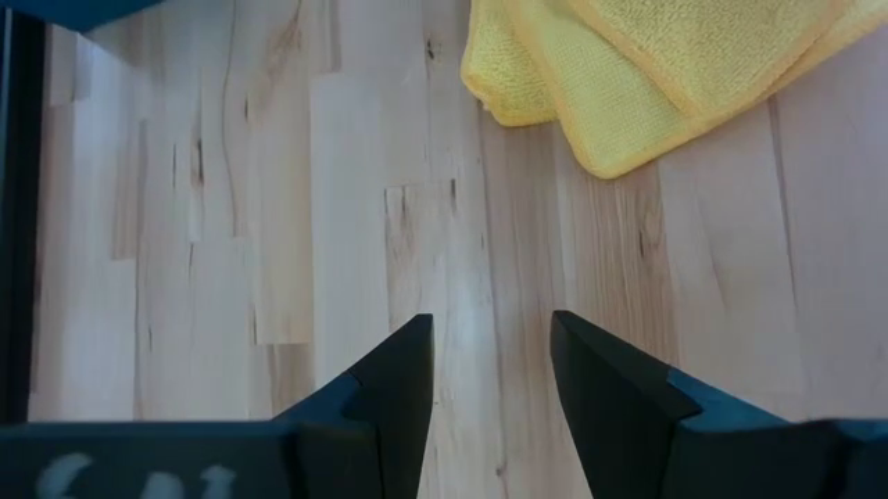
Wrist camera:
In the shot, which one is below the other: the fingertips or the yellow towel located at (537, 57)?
the fingertips

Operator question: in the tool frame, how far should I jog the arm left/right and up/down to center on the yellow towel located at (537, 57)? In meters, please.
0.028 m right and 0.069 m up

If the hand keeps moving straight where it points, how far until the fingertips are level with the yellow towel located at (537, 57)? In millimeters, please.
116 mm

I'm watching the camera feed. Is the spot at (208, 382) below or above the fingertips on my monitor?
below

